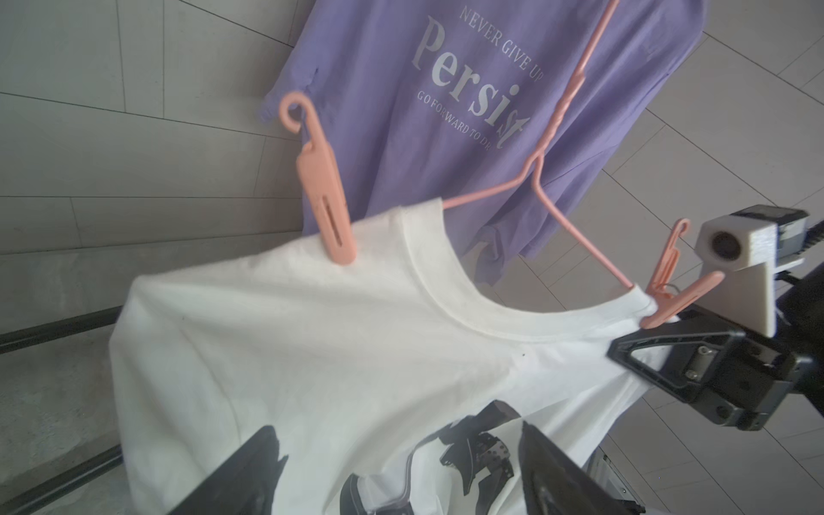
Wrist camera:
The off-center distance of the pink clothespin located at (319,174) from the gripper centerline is 3.6 cm to the left.
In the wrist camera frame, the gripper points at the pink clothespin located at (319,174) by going up.
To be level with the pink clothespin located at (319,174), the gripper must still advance 7.0 cm.
